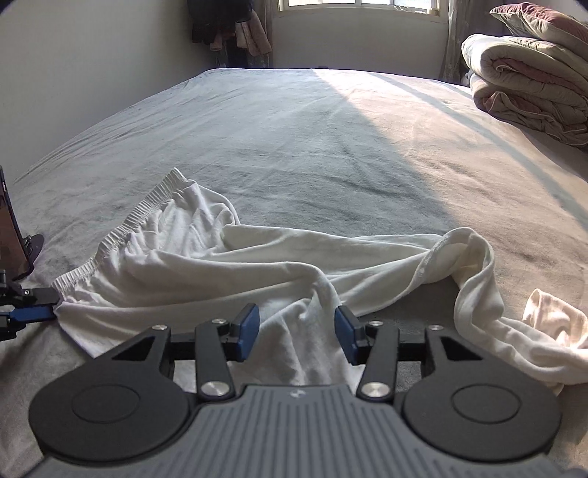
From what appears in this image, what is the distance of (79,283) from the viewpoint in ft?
0.67

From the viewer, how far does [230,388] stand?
5.8 cm

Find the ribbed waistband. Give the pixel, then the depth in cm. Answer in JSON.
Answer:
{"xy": [124, 224], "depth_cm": 27.4}

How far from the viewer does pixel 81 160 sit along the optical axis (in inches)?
21.76

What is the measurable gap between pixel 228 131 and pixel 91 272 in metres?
0.40

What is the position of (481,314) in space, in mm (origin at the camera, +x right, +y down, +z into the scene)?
(125, 47, 149)

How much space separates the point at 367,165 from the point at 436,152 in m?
0.15

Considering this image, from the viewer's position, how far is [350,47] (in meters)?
1.87

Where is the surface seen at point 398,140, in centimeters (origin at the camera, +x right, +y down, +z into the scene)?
(18.3, -18.4, 43.6)

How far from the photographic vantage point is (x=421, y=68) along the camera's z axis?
69.12 inches

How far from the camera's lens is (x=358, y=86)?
2.597 ft

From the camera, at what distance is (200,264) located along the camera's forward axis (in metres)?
0.19

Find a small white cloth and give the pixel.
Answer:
(554,316)

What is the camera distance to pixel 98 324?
169mm

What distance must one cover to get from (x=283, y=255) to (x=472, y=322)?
15.7 centimetres

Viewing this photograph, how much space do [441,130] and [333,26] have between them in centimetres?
209.4

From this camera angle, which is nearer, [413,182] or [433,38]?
[413,182]

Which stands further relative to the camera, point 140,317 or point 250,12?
point 250,12

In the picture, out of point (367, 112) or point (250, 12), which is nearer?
point (367, 112)
